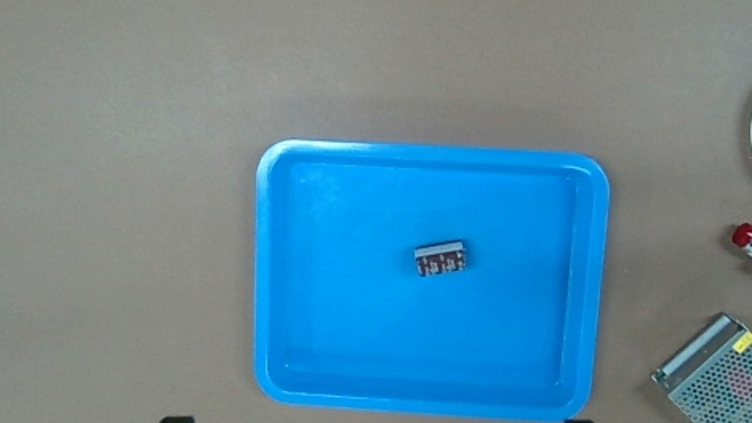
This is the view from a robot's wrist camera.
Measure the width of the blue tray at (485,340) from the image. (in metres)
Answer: approximately 0.334 metres
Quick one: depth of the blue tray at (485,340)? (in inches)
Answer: approximately 25.0 inches
